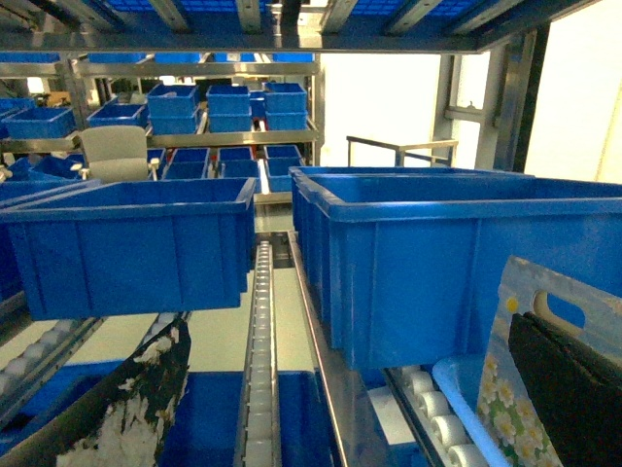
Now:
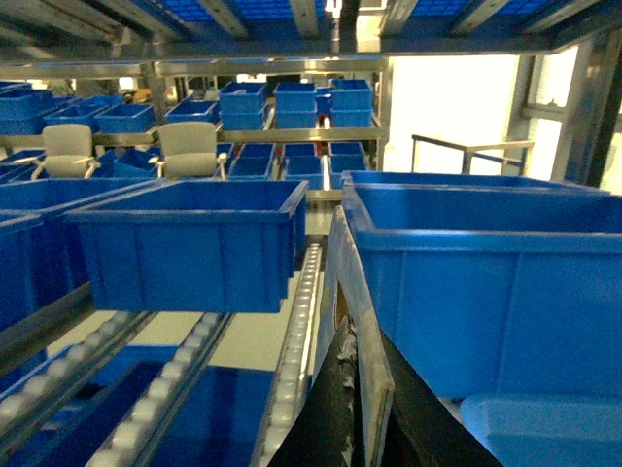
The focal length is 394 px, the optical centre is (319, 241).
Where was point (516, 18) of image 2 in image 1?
[445, 20]
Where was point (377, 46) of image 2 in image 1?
[318, 42]
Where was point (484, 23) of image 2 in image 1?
[418, 23]
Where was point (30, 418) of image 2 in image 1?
out of view
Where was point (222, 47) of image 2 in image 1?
[159, 39]
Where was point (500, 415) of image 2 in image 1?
[468, 375]
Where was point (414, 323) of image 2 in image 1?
[387, 293]
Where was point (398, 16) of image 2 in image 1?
[340, 13]
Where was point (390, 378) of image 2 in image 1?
on the gripper
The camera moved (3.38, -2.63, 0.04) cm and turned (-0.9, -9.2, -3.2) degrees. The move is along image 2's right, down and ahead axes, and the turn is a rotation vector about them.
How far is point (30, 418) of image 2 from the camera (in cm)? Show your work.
Match in image 1: out of view, so can't triangulate
Depth by eye ≈ 42.1 cm
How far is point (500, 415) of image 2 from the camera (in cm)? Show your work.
Match in image 1: (468, 375)
Lens distortion: small
Corrected for the turn = (468, 375) rotated by (0.9, 9.2, 3.2) degrees = (536, 389)
Shift in x = 536 − 500 = 36 px
Pixels from centre = 536 − 319 = 217 px
Depth = (focal length × move right − pixels from centre × move ahead) / shift = (394 × 3.38 − 217 × 0.04) / 36 = (1331.72 − 8.68) / 36 = 1323.04 / 36 = 36.8 cm
